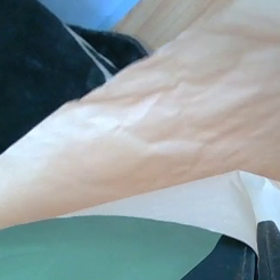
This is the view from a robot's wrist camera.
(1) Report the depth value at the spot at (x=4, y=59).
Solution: About 15.9 inches.
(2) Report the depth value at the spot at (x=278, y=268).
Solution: About 3.8 inches.
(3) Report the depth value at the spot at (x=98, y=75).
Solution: About 18.1 inches.
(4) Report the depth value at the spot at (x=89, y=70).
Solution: About 17.9 inches.
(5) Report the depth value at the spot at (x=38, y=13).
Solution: About 17.2 inches.
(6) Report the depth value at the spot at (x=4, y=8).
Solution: About 16.2 inches.
